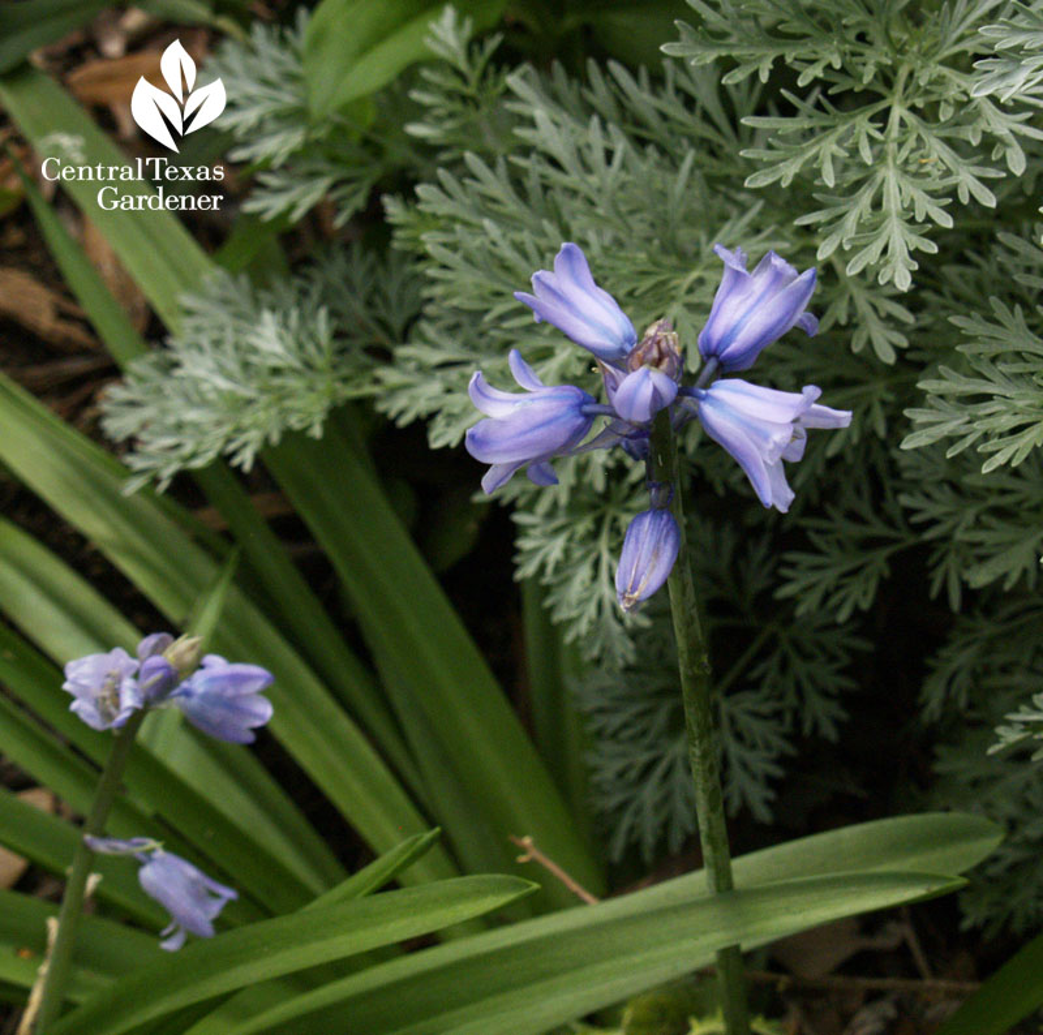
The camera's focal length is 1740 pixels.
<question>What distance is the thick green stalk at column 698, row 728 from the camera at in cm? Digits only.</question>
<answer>25.3</answer>
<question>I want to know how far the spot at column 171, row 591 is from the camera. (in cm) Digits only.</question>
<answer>37.8</answer>
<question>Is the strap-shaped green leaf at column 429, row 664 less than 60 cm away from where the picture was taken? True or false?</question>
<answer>True</answer>
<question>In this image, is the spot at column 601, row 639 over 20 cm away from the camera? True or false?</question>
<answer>True</answer>
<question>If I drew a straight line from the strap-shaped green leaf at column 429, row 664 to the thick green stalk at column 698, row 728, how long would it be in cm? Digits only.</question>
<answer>11.4</answer>
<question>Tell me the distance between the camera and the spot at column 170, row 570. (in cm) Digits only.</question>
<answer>38.1</answer>
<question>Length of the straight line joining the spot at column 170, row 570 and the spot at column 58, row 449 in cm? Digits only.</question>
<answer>3.7</answer>
